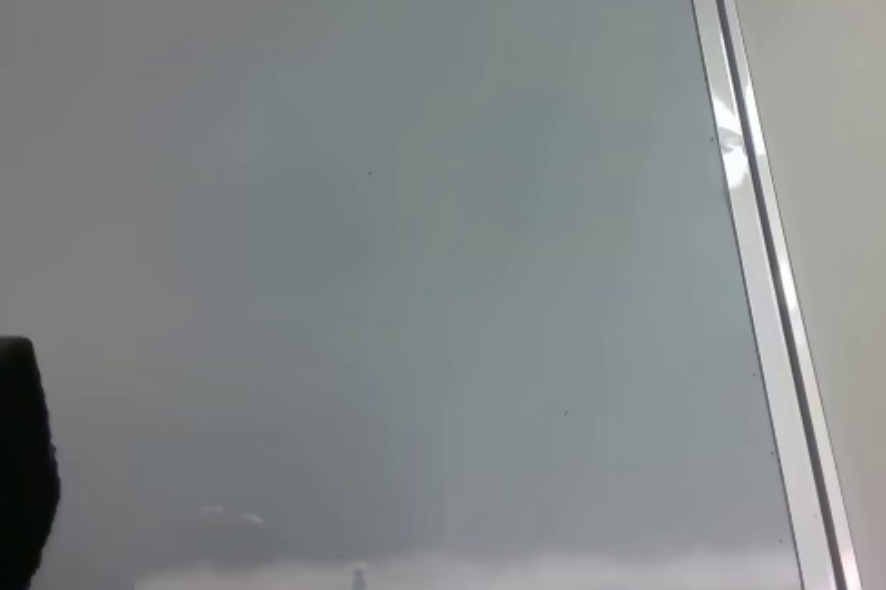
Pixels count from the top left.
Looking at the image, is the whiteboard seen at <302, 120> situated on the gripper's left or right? Left.
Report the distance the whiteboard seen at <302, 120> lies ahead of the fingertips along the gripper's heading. 29.1 cm.
